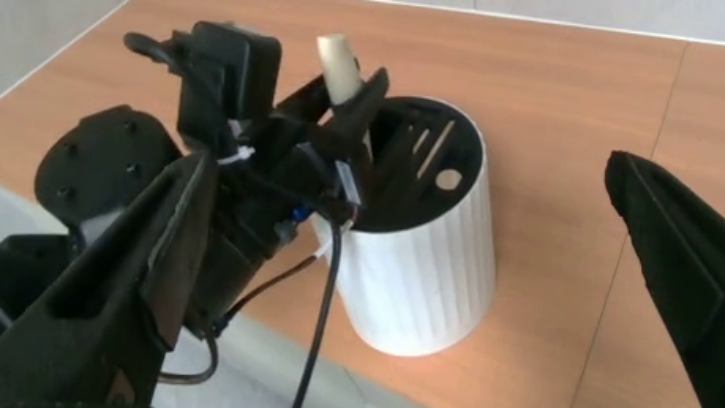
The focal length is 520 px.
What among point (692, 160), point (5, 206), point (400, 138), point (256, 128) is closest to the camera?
point (256, 128)

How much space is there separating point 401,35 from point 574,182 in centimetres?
41.4

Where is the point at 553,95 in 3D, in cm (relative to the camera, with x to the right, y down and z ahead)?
(26.9, -15.2, 71.1)

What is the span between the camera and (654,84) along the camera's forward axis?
2.214 feet

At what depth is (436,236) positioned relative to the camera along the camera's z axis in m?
0.385

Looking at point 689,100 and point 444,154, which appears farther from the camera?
point 689,100

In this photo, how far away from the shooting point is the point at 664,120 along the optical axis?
0.636 metres

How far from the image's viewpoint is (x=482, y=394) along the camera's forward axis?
0.481 meters

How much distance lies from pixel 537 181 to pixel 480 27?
12.68 inches

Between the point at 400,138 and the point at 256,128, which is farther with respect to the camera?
the point at 400,138

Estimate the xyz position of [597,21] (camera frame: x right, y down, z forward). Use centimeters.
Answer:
(34.1, -26.4, 72.4)

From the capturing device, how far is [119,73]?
39.98 inches

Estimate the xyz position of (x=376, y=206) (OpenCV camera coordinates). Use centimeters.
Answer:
(1.1, 0.2, 39.4)

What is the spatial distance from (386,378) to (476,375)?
87mm

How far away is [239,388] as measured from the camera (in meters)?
1.437

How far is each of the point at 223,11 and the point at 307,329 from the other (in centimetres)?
76.5

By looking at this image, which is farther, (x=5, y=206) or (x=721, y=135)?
(x=5, y=206)

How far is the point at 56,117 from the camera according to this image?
983 millimetres

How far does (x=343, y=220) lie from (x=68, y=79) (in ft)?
3.095

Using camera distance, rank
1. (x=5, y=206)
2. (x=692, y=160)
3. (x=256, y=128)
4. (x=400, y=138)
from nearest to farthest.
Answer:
(x=256, y=128)
(x=400, y=138)
(x=692, y=160)
(x=5, y=206)

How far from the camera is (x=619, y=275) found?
1.712 ft

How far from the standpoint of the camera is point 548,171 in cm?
62.7

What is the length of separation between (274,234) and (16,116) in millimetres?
951
